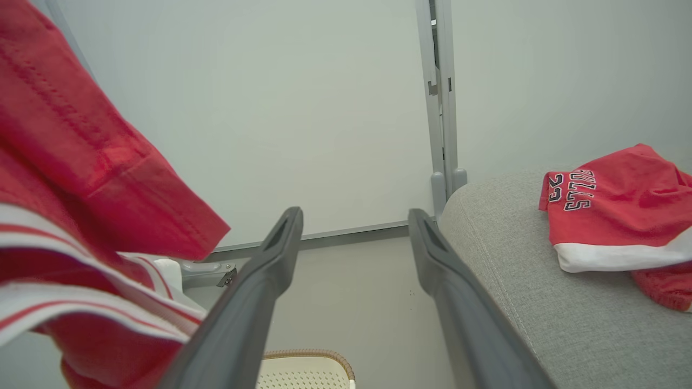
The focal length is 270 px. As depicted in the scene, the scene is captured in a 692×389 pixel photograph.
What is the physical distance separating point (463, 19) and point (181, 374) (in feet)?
2.688

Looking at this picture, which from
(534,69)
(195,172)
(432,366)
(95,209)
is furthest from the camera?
(195,172)

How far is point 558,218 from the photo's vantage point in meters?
0.283

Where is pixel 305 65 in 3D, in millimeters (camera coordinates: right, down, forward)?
(-110, -356, 720)

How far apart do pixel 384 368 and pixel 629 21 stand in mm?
1007

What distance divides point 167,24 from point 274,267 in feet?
2.993

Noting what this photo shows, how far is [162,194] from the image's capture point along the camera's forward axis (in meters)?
0.121

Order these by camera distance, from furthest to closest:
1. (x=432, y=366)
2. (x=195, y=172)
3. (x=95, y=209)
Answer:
1. (x=195, y=172)
2. (x=432, y=366)
3. (x=95, y=209)

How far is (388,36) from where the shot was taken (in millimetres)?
671

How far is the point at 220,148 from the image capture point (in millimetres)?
858

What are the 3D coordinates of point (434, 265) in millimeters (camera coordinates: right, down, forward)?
(28, 22, 83)

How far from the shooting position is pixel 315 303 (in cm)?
79.3

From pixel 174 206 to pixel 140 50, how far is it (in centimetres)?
89.7

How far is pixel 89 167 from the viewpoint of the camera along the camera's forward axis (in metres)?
0.102

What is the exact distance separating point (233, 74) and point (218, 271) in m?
0.661

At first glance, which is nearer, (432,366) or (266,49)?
(432,366)

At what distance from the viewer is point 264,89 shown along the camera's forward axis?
0.760m

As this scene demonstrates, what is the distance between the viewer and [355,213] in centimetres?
92.0

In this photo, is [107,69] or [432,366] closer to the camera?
[432,366]

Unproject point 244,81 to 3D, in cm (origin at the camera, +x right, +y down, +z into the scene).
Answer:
(-28.9, -32.7, 75.4)

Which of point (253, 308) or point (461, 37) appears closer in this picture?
point (253, 308)

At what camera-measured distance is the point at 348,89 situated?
2.428 ft

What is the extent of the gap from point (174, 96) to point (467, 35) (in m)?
0.843
